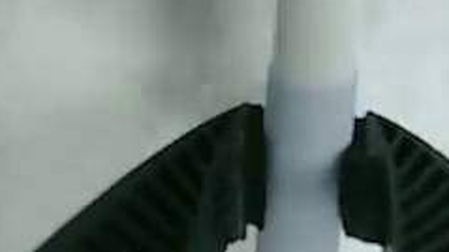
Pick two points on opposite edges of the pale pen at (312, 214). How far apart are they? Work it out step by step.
Actual size ≈ 1.2 cm
Opposite edges: (265, 211), (340, 216)
Size in the image = √((340 - 265)² + (216 - 211)²) = 75 px
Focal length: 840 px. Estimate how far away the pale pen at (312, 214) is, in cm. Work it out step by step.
Depth = focal length · actual size / size in the image = 840 · 1.2 / 75 = 13.4 cm
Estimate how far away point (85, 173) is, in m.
0.150
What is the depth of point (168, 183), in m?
0.113
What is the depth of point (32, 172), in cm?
14.8
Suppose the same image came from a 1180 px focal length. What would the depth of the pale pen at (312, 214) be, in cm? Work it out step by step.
Depth = focal length · actual size / size in the image = 1180 · 1.2 / 75 = 18.9 cm
